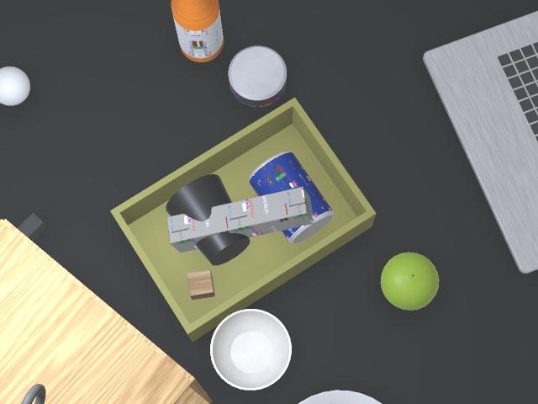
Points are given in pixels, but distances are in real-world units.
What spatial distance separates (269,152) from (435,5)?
13.44 inches

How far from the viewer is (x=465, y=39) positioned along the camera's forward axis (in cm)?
155.0

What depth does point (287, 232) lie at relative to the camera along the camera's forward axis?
1.43 m

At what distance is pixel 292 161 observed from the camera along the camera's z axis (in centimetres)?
144.5

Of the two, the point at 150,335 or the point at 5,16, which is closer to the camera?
the point at 150,335

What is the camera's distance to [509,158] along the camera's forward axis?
4.922 ft

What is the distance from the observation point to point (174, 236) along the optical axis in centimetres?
140.7

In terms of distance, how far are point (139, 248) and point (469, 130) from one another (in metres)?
0.50

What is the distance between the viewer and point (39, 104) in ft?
5.07

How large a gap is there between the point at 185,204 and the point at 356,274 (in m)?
0.26

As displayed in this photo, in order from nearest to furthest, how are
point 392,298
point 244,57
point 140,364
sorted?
point 140,364
point 392,298
point 244,57

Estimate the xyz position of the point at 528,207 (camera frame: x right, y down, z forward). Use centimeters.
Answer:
(36.6, 0.8, 148.0)

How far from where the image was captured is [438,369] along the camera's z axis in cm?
143.3

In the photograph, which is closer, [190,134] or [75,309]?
[75,309]

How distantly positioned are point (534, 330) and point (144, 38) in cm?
70.7

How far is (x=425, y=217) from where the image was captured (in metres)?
1.49

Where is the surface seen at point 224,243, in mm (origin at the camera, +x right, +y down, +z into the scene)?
(-60, 55, 1395)
